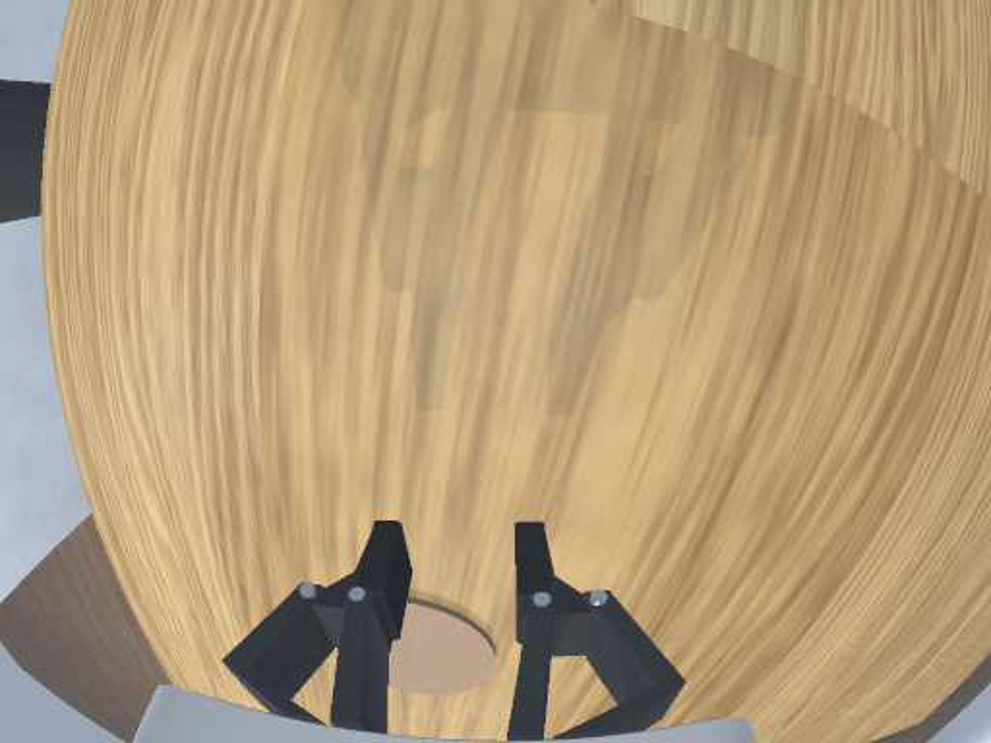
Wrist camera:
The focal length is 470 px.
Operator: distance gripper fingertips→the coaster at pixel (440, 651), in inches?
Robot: 4.3 inches
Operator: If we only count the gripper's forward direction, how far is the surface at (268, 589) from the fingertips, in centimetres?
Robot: 2.9 centimetres
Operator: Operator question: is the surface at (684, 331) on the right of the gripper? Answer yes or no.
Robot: yes
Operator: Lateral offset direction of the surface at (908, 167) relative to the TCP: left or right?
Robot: right
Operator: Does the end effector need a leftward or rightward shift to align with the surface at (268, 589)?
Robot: left
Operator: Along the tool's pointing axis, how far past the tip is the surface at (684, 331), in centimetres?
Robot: 3.6 centimetres
